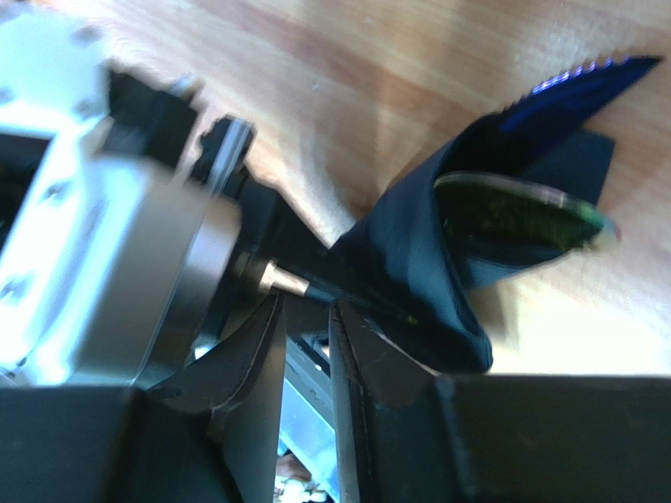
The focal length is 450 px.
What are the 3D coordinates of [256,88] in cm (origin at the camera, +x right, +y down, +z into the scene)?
(-3.9, -7.9, 21.6)

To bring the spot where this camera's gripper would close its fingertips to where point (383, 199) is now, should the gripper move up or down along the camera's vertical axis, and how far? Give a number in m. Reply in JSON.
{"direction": "up", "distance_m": 0.037}

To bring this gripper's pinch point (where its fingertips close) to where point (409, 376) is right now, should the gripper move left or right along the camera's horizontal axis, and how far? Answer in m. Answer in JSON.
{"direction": "right", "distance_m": 0.023}

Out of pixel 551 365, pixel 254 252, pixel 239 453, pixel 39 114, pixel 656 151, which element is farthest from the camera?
pixel 551 365

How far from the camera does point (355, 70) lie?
0.160 m

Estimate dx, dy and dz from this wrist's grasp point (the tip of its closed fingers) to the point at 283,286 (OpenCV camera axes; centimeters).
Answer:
(-0.9, -0.4, 1.4)

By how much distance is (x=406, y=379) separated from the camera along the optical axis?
8.0 centimetres

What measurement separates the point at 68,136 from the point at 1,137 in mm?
83

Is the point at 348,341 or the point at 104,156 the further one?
the point at 348,341

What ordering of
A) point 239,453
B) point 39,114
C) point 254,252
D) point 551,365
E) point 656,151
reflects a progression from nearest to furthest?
point 239,453
point 39,114
point 656,151
point 254,252
point 551,365

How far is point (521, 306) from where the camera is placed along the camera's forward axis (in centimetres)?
16.8

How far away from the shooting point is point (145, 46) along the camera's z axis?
0.948 feet

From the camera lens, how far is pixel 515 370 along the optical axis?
194mm

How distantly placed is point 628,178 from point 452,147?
0.145 ft

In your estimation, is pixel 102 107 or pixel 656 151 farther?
pixel 656 151

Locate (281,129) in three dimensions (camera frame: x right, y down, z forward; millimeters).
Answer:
(-27, -60, 221)

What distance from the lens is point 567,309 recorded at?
153 mm

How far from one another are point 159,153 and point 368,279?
0.429ft

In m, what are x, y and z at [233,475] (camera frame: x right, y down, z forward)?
(-0.014, 0.030, 0.060)

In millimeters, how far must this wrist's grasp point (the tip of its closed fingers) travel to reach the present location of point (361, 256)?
56

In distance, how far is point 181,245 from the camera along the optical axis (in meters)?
0.080

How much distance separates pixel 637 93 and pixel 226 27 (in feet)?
0.554

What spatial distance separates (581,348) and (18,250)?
0.551 ft

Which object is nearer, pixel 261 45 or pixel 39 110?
pixel 39 110

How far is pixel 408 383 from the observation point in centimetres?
7.8

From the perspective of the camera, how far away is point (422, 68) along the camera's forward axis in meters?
0.138

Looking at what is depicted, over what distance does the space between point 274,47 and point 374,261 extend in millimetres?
99
